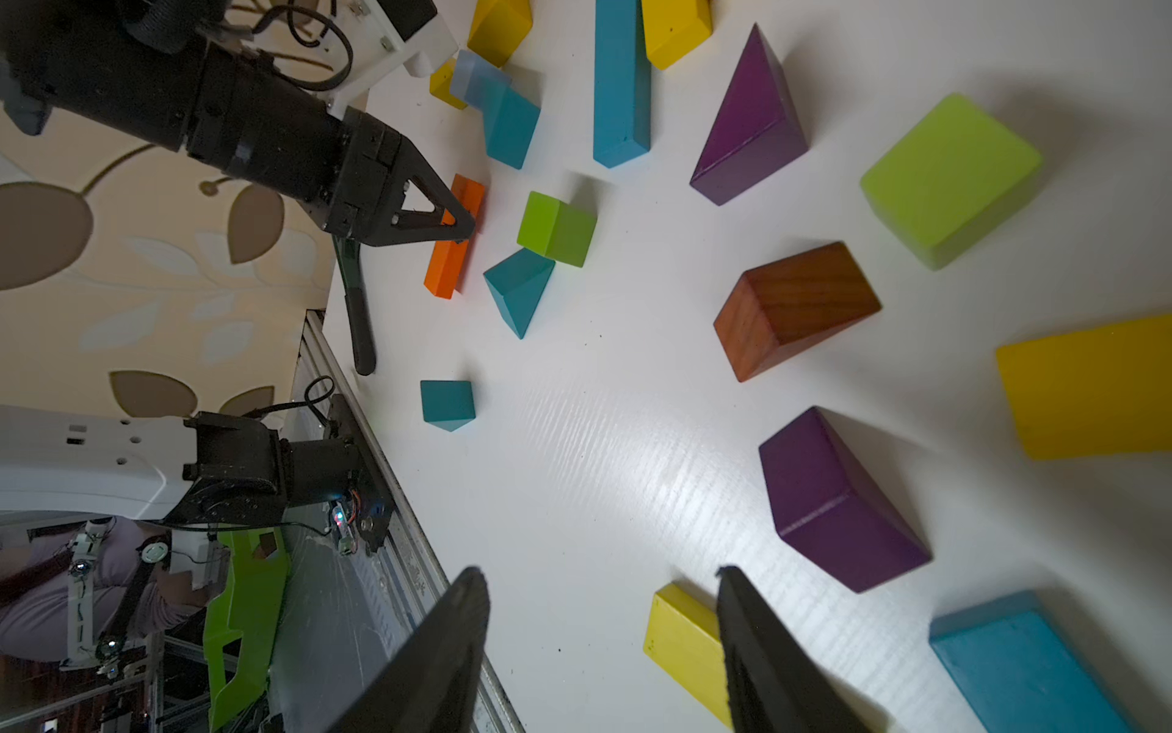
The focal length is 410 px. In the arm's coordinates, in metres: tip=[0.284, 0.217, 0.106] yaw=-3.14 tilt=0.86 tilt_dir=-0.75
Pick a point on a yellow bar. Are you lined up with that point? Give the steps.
Yellow bar: at (682, 641)
Spot straight below the gripper: (754, 506)
Gap right in the image ≈ -0.027 m
Gap up in the image ≈ -0.056 m
Image right, in the arm's axes = (cos(yaw), sin(yaw)) = (cos(-3.14), sin(-3.14)) = (-1.000, -0.002)
Image up, in the arm's axes = (-sin(yaw), cos(yaw)) = (0.002, -1.000)
Move = gap right × image right + gap up × image up = -0.027 × (-1.000, -0.002) + (-0.056) × (0.002, -1.000) = (0.027, 0.056) m
Goal = tip + move = (0.284, 0.217) + (0.027, 0.056) = (0.311, 0.273) m
Distance to move = √(0.027² + 0.056²) = 0.062 m
Lined up (within 0.02 m)? 0.062 ≥ 0.02, so no
